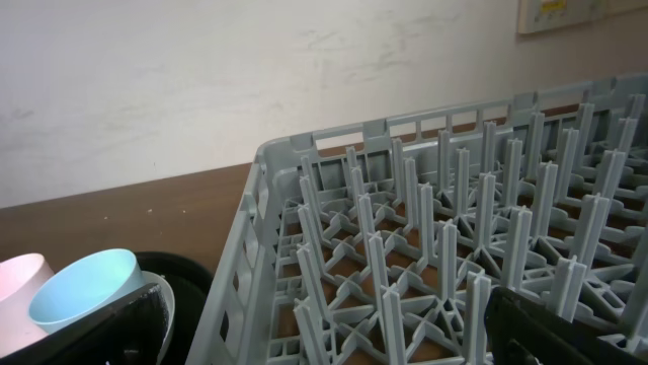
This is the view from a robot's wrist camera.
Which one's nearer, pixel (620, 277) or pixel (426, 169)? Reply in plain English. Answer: Pixel (620, 277), I think.
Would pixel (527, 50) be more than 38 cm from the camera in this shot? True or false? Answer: true
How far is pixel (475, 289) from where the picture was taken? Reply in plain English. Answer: Looks like 20.3 cm.
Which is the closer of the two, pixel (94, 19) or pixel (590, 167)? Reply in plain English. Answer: Pixel (590, 167) sits closer.
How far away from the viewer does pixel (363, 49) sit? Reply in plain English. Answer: That's 55.4 cm.
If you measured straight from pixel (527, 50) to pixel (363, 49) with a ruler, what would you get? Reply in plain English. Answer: I get 28.4 cm.
